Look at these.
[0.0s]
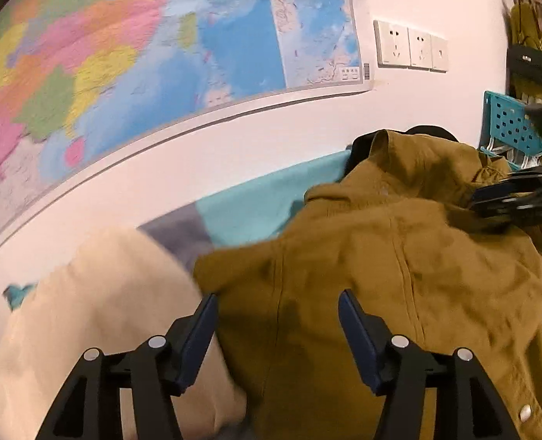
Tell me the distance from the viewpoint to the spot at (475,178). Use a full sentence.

The camera's distance to the spot at (475,178) comes out to 25.9 cm.

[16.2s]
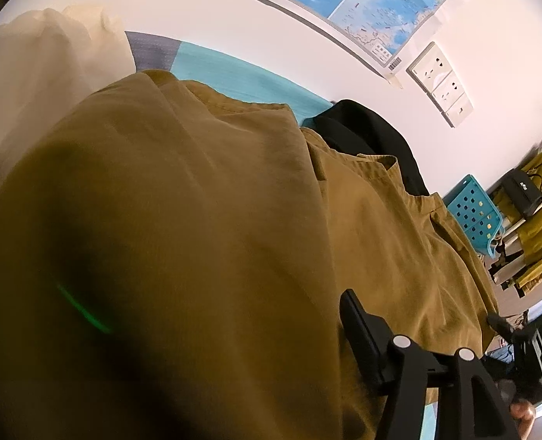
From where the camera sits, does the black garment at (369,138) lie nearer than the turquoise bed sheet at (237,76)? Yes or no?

no

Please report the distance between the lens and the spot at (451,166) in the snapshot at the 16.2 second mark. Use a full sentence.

The spot at (451,166) in the snapshot at the 16.2 second mark appears at a camera distance of 57.1 cm.

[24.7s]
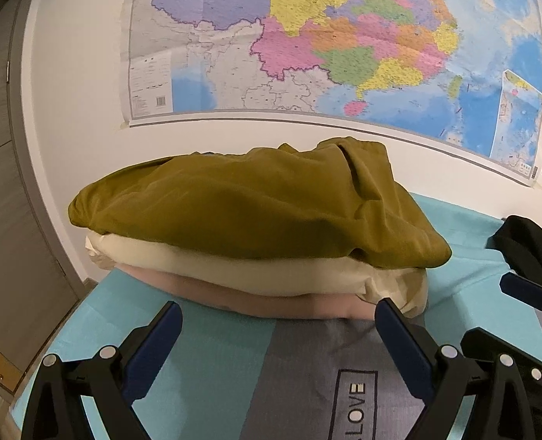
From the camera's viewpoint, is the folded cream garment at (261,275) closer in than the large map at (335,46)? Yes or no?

yes

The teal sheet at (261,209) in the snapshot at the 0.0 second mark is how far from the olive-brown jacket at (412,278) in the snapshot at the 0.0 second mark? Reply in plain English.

Straight-line distance, the olive-brown jacket at (412,278) in the snapshot at the 0.0 second mark to the teal sheet at (261,209) in the snapshot at the 0.0 second mark: 21.8 cm.

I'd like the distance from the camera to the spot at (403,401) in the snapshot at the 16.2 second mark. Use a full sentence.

The range from the camera to the spot at (403,401) in the snapshot at the 16.2 second mark is 4.1 cm.

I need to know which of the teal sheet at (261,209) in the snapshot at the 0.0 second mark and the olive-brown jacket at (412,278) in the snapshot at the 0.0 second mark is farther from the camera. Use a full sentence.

Given the teal sheet at (261,209) in the snapshot at the 0.0 second mark and the olive-brown jacket at (412,278) in the snapshot at the 0.0 second mark, the farther one from the lens is the teal sheet.

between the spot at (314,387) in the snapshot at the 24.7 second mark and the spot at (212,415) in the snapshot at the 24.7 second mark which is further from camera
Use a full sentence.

Of the spot at (314,387) in the snapshot at the 24.7 second mark and the spot at (212,415) in the snapshot at the 24.7 second mark, the one sitting further away is the spot at (314,387) in the snapshot at the 24.7 second mark.

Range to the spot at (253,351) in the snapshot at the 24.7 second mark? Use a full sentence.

The spot at (253,351) in the snapshot at the 24.7 second mark has a depth from the camera of 19.0 cm.

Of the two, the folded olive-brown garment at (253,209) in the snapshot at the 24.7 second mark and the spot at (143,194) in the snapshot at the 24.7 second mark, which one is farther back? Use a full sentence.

Between the folded olive-brown garment at (253,209) in the snapshot at the 24.7 second mark and the spot at (143,194) in the snapshot at the 24.7 second mark, the one lying at greater depth is the spot at (143,194) in the snapshot at the 24.7 second mark.

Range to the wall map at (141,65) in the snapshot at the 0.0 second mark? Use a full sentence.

The wall map at (141,65) in the snapshot at the 0.0 second mark has a depth from the camera of 19.3 cm.

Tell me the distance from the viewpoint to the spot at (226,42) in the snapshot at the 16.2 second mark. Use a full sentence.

From where the picture was taken, the spot at (226,42) in the snapshot at the 16.2 second mark is about 23.8 cm away.

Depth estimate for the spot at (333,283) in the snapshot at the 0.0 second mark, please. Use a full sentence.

The spot at (333,283) in the snapshot at the 0.0 second mark is at a depth of 17.3 cm.

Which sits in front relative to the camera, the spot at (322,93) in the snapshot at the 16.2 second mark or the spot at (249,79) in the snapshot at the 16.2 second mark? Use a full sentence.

The spot at (322,93) in the snapshot at the 16.2 second mark and the spot at (249,79) in the snapshot at the 16.2 second mark differ in depth, and the closer of them is the spot at (249,79) in the snapshot at the 16.2 second mark.

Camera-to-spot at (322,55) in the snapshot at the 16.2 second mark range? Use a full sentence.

From where the picture was taken, the spot at (322,55) in the snapshot at the 16.2 second mark is about 27.7 cm away.

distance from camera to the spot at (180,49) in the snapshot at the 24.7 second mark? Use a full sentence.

The distance from the camera to the spot at (180,49) in the snapshot at the 24.7 second mark is 35.8 cm.

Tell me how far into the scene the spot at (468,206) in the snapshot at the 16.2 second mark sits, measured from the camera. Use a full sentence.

The spot at (468,206) in the snapshot at the 16.2 second mark lies at roughly 63.6 cm from the camera.

